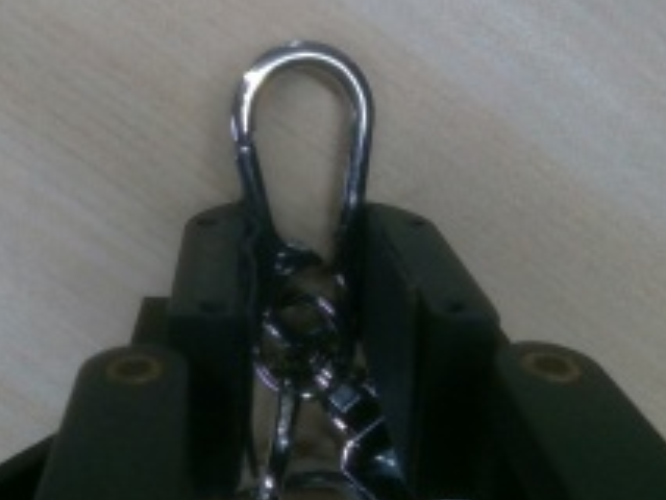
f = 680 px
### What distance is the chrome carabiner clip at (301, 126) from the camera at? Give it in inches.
Looks like 4.2 inches.

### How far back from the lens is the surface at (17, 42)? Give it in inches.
I'd say 3.9 inches.

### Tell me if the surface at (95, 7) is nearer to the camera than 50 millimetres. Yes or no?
no

